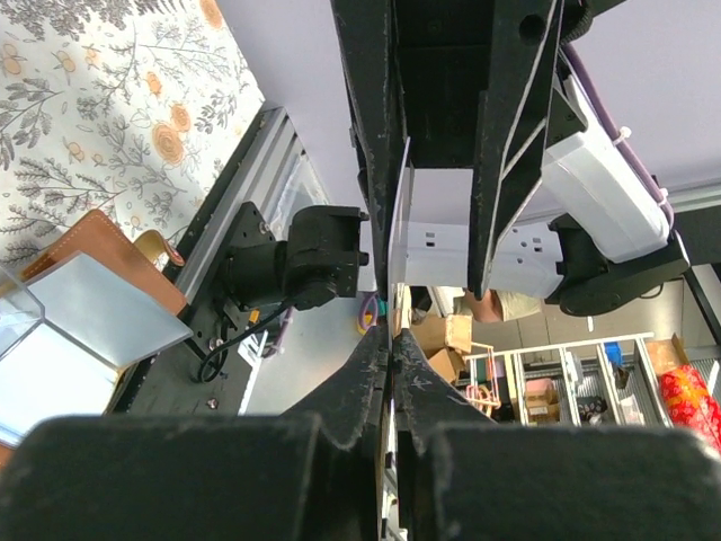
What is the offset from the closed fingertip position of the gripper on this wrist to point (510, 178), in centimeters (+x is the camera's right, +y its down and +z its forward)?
(4.9, -5.5, 3.3)

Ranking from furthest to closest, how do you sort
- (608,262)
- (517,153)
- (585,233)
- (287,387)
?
(287,387)
(585,233)
(608,262)
(517,153)

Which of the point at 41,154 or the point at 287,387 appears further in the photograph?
the point at 287,387

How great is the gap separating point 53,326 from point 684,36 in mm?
724

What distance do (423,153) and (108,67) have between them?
1.112 feet

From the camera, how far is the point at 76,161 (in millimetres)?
369

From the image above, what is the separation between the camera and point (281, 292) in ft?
1.573

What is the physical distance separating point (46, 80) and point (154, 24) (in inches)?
6.39

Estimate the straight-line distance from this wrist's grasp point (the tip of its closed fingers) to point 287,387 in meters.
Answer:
0.466

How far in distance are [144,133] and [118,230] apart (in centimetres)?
14.0

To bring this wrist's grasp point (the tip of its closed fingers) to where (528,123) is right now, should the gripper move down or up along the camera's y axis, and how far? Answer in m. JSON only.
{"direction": "up", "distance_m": 0.073}

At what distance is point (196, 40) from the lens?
54.3 cm

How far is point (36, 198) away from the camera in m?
0.335

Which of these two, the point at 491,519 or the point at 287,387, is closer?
the point at 491,519

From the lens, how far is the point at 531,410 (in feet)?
13.447

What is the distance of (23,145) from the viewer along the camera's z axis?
333 mm

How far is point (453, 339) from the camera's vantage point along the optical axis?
364.3 centimetres

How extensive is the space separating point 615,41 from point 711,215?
1.407 feet

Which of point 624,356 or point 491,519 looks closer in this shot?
point 491,519

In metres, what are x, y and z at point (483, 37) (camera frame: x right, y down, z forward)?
(0.043, -0.081, 0.165)

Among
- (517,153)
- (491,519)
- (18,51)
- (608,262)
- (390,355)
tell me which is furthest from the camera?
(608,262)

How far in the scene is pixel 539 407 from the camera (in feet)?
13.454

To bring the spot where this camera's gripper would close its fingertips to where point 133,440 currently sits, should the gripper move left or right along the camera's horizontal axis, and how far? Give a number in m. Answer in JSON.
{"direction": "left", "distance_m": 0.025}

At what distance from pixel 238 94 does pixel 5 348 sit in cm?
41.9

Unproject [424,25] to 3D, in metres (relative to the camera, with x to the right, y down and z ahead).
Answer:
(0.022, -0.084, 0.166)

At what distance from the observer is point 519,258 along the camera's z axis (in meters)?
0.450

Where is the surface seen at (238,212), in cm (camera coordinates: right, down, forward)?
(-13.3, -6.4, 54.7)
